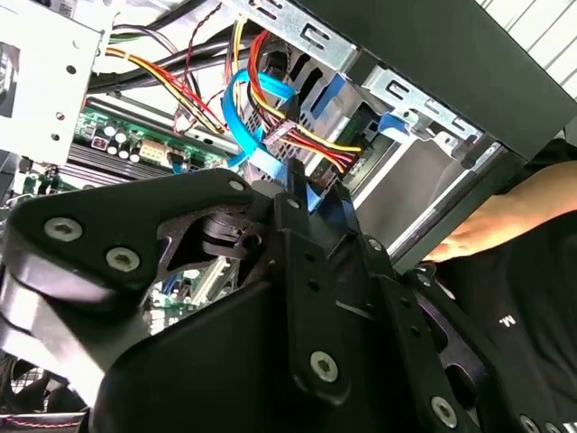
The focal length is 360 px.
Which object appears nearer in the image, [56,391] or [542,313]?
[56,391]

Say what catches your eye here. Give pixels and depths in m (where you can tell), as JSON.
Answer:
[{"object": "cables", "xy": [297, 135]}, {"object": "blue flat cable", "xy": [231, 115]}, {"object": "metal drive cage", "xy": [397, 108], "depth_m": 0.176}, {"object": "case wall", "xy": [433, 46], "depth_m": 0.145}]

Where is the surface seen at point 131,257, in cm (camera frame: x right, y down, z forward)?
(-3.1, 0.8, 7.0)

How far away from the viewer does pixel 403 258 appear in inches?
9.48

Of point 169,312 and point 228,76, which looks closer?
point 228,76

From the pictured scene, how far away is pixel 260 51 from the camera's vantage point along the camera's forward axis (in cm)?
17.2

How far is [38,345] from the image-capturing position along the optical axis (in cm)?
7.3

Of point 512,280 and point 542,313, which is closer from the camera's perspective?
point 542,313

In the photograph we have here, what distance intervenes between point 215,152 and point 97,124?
10.0 centimetres

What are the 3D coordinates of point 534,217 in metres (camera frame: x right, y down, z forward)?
(0.331, 0.004, 0.474)

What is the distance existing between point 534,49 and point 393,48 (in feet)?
1.047

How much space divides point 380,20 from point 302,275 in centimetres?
10.4

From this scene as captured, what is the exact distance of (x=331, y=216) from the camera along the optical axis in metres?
0.151

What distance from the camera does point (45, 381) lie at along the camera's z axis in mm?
328

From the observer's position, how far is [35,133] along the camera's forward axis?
0.140m

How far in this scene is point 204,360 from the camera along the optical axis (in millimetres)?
64

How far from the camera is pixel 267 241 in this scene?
118 millimetres

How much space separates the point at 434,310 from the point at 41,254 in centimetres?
10.5
